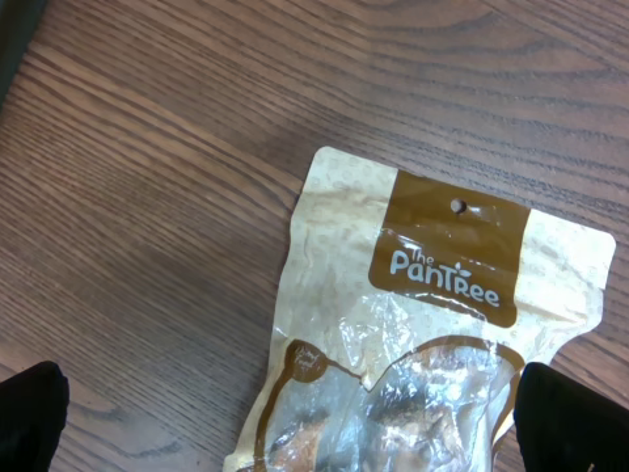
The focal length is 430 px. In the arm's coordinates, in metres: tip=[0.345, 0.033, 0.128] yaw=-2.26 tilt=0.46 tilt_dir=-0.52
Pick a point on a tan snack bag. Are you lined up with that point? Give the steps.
Tan snack bag: at (444, 282)
Going straight down, the gripper lands at: (302, 304)
Offset right in the picture ≈ 0.067 m
Offset up in the picture ≈ 0.013 m
Picture right, in the arm's axes = (cos(yaw), sin(yaw)) = (cos(-2.26), sin(-2.26)) = (-0.636, -0.772)
Picture up, in the arm's axes = (-sin(yaw), cos(yaw)) = (0.772, -0.636)
Move = offset right * picture right + offset up * picture up = 0.067 * (-0.636, -0.772) + 0.013 * (0.772, -0.636) = (-0.033, -0.060) m
Goal = tip + move = (0.345, 0.033) + (-0.033, -0.060) = (0.312, -0.027) m
Length of the move = sqrt((-0.033)^2 + (-0.060)^2) = 0.068 m
Lined up (within 0.02 m)? 0.068 >= 0.02, so no
